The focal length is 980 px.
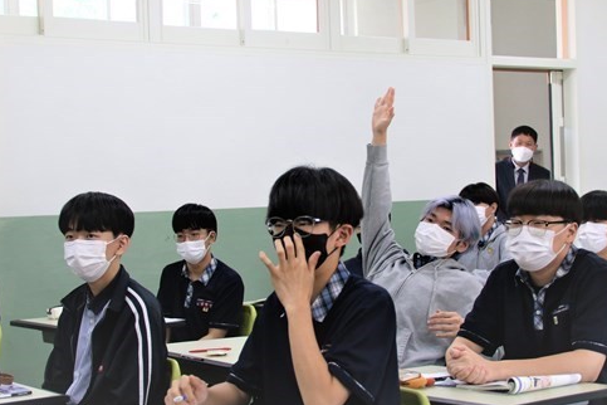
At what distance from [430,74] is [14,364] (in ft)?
11.5

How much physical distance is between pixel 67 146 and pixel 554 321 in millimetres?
3680

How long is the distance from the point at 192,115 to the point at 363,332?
13.7 feet

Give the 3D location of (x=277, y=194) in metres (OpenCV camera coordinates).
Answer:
(-0.06, -0.02, 2.28)

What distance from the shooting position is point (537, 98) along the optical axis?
1140 centimetres

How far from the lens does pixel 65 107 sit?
5.77 m

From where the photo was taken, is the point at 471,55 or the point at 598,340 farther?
the point at 471,55

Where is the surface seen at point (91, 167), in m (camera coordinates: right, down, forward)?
(-1.25, -0.20, 5.84)

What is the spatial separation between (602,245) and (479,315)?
148 centimetres

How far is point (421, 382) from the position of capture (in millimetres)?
2717

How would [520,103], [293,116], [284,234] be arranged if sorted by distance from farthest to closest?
[520,103] → [293,116] → [284,234]

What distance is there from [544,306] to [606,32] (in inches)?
223

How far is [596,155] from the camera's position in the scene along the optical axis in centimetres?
789

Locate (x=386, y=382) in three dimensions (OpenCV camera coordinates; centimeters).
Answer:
(19, 41, 224)

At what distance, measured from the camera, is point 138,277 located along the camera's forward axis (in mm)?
5961

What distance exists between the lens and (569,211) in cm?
296

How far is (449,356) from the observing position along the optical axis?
9.07ft

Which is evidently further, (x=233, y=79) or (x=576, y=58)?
(x=576, y=58)

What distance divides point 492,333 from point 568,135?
5214 millimetres

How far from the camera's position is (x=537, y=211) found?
2.99 meters

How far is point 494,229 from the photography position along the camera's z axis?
4931mm

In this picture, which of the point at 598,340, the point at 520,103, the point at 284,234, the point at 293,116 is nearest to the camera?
the point at 284,234

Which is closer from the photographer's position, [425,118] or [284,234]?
[284,234]
